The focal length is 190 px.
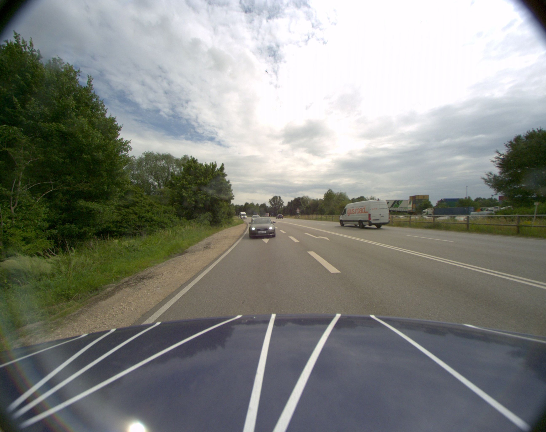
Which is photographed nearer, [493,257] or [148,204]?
[493,257]

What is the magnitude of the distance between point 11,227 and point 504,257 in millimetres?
16715

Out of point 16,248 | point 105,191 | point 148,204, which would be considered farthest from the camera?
point 148,204

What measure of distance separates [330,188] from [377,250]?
179 feet

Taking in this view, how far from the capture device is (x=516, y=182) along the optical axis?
27245 millimetres

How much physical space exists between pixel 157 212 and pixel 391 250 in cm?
1911

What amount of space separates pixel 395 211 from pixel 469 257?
9.40 m

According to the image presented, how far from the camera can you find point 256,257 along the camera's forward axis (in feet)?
25.4

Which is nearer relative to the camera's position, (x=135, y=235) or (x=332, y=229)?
(x=135, y=235)

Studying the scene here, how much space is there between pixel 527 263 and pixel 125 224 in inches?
826

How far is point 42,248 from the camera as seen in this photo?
21.7ft

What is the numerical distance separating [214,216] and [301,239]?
18.2m

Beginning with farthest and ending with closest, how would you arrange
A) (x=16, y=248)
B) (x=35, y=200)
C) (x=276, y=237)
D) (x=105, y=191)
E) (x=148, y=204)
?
(x=148, y=204), (x=276, y=237), (x=105, y=191), (x=35, y=200), (x=16, y=248)

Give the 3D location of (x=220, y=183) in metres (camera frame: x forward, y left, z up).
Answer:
(27.90, 7.81, 5.01)

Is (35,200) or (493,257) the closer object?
(493,257)

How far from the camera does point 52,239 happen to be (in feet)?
25.7

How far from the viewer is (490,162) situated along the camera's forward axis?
3039 cm

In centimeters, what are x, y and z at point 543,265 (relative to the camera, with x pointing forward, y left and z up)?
(553, -777, -135)

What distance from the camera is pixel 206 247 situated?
38.6 ft

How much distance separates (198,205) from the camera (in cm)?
2388

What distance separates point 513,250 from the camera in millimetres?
7455

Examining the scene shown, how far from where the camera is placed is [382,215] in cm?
1546

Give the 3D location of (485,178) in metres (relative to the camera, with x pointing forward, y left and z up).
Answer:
(30.27, -33.35, 6.19)
